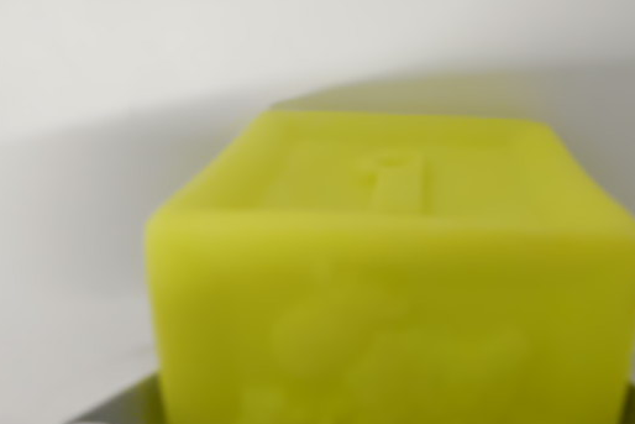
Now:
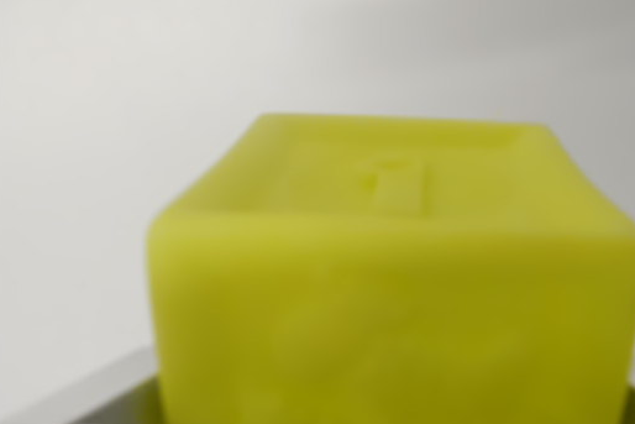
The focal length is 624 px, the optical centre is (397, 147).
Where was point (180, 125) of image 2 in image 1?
out of view
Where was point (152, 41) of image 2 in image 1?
out of view
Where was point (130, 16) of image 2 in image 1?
out of view
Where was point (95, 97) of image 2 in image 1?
out of view
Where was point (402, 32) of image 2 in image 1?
hidden
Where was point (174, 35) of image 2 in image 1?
out of view
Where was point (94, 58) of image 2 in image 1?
out of view
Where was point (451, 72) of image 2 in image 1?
hidden
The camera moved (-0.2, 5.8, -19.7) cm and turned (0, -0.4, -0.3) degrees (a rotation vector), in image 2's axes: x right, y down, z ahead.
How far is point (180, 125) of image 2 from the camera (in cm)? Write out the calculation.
Match in image 1: out of view, so can't triangulate
Depth: about 33.0 cm
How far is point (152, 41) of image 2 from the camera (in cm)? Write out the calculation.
Match in image 1: out of view, so can't triangulate
Depth: about 31.8 cm
